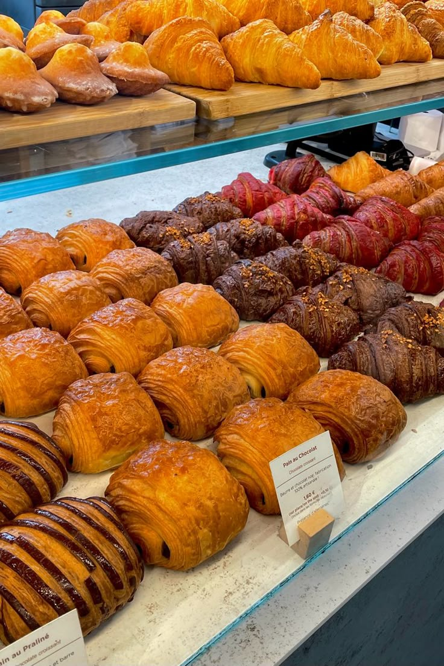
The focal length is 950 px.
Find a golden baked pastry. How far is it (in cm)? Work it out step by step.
Position in the image: (177, 504)
Edge pixels: (118, 469), (236, 535)
Apparent size = sqrt((236 - 118)^2 + (535 - 469)^2) = 135 px
Real size ≈ 9.4 cm
Distance from the camera = focal length * real size / apparent size = 950 * 9.4 / 135 = 66.1 cm
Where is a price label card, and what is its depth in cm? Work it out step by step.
Position in the image: (306, 482)
Edge pixels: (290, 544), (320, 435)
Apparent size = sqrt((320 - 290)^2 + (544 - 435)^2) = 113 px
Real size ≈ 8.2 cm
Distance from the camera = focal length * real size / apparent size = 950 * 8.2 / 113 = 68.9 cm
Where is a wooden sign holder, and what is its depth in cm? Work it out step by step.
Position in the image: (310, 533)
Edge pixels: (292, 549), (332, 516)
Apparent size = sqrt((332 - 292)^2 + (549 - 516)^2) = 52 px
Real size ≈ 3.8 cm
Distance from the camera = focal length * real size / apparent size = 950 * 3.8 / 52 = 69.4 cm
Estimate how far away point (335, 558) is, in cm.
75.9
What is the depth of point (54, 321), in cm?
82.9
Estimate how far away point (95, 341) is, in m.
0.80
